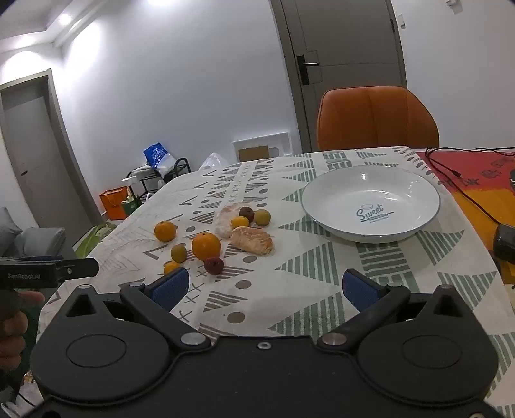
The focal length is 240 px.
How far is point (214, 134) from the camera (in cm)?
190.2
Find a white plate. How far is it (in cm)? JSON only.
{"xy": [362, 204], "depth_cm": 36.1}
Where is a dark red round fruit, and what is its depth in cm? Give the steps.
Location: (213, 264)
Endpoints: (204, 266), (224, 266)
Apparent span = 224 - 204 = 20 px
Actual span ~ 2.5 cm
Distance = focal length * actual span / apparent span = 240 * 2.5 / 20 = 30.0 cm
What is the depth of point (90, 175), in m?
2.31
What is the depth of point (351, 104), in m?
0.78
